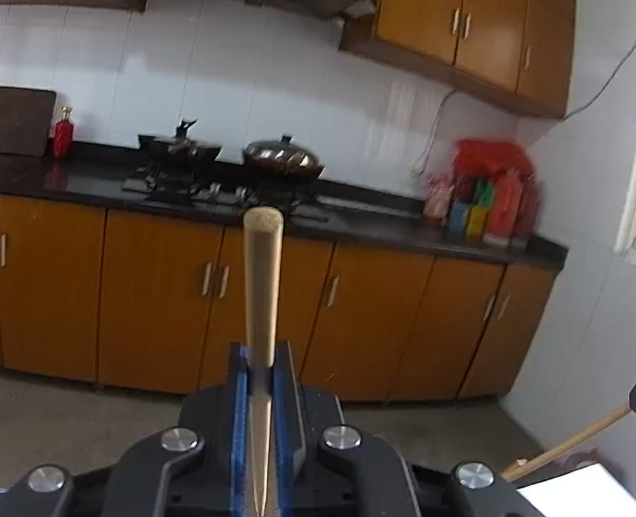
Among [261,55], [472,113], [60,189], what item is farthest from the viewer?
[472,113]

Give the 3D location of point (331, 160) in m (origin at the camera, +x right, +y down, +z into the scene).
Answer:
(0.066, -0.447, 1.937)

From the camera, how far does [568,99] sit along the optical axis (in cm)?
180.4

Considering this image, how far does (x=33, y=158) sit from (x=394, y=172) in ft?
5.37

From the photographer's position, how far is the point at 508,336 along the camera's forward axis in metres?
1.84

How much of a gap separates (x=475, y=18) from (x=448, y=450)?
1.79 meters

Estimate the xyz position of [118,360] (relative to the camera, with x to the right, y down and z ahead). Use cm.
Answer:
(-69.2, 36.7, 137.3)

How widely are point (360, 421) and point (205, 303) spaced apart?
81.2 centimetres

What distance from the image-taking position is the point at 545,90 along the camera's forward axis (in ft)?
5.73

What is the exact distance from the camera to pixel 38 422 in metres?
1.14

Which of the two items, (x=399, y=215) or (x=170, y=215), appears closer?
(x=170, y=215)

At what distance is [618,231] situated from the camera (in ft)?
4.99

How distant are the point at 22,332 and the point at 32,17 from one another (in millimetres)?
1340

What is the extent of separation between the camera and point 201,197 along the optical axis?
55.25 inches

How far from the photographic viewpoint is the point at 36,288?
3.929ft

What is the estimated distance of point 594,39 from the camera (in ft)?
5.23

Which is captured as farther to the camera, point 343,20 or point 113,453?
point 343,20

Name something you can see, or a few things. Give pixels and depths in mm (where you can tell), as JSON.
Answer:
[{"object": "wooden chopstick", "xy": [261, 283]}, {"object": "dark counter", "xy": [92, 177], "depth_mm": 1338}]
